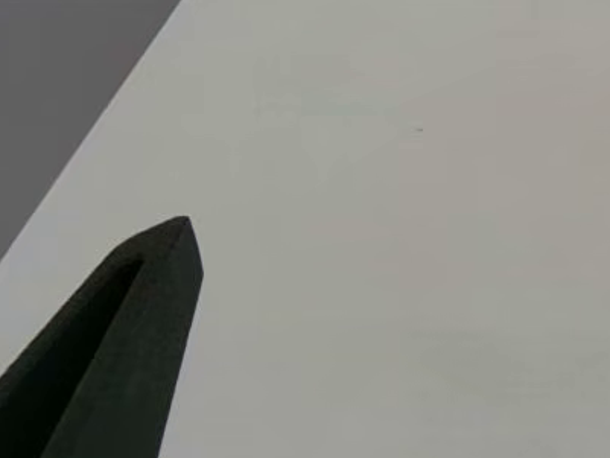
### which one is more distant point (50,385) or point (184,413)
point (184,413)

### From this vantage point, how far off is point (297,378), in inches?
15.0 inches

### From the camera's point of view, is point (72,391) more than 6 inches away? (yes/no)
no

### Is point (43,142) set back farther from the camera than point (136,146)? (yes/no)
yes

### Give me the range from the camera to point (3,317). Report lengths in inches.
16.8 inches

